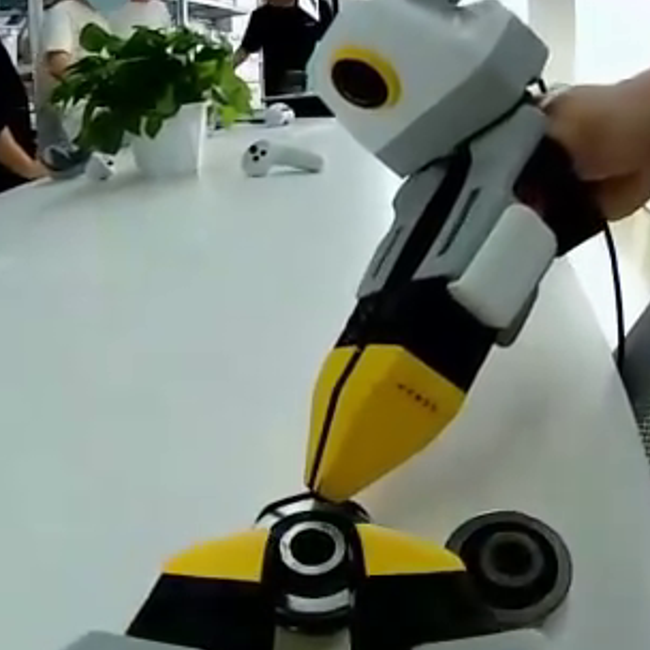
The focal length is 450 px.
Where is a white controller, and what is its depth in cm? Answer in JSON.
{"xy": [261, 157], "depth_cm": 66.7}
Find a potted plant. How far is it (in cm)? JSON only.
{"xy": [148, 84], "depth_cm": 61.4}
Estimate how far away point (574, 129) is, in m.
0.141
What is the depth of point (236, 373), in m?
0.231
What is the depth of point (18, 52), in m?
1.698
